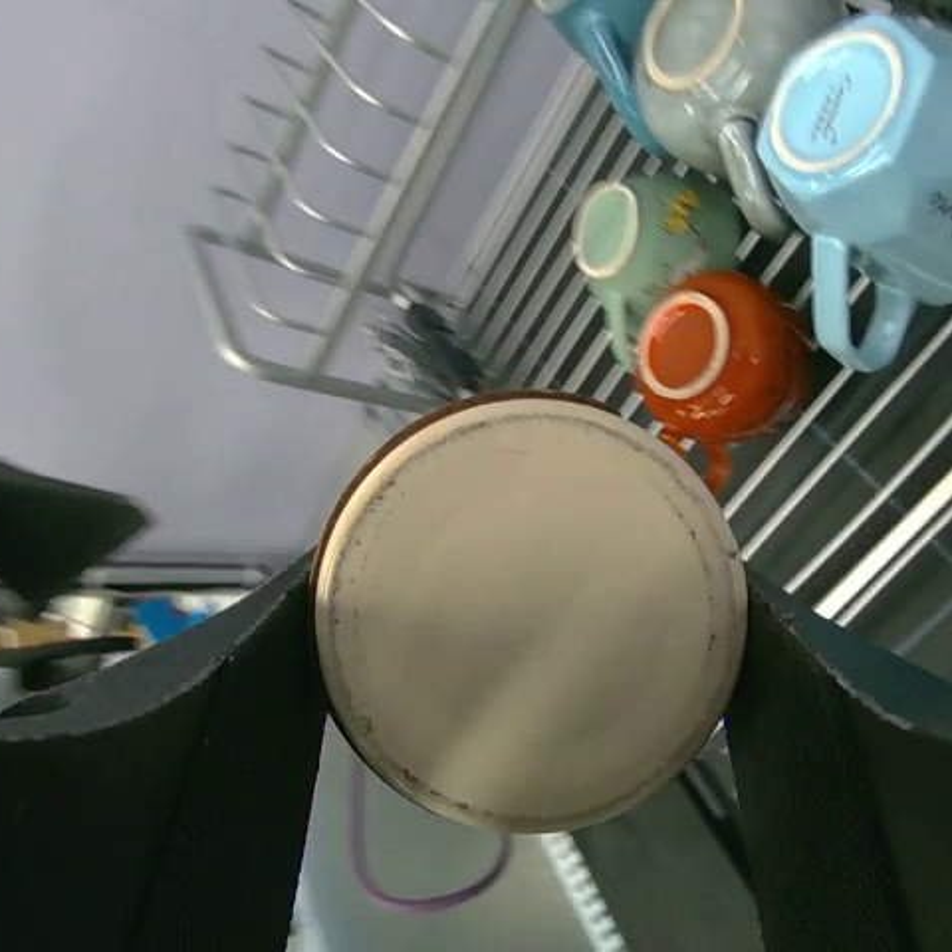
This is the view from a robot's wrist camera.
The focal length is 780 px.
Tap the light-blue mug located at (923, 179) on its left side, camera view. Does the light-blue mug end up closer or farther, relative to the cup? farther
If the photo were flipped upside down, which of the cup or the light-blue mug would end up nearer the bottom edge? the light-blue mug
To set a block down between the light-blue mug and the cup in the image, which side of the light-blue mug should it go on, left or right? left
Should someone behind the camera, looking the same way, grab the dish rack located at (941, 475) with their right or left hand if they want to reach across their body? left
